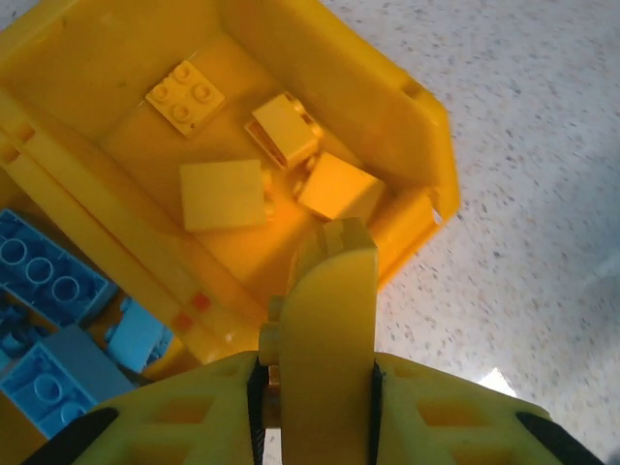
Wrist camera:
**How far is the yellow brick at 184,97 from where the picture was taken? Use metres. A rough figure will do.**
0.21 metres or so.

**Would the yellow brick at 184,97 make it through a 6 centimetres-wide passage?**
Yes

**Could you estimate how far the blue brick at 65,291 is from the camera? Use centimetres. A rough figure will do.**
The blue brick at 65,291 sits about 18 centimetres away.

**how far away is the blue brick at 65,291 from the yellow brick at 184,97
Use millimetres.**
Looks like 117 millimetres.

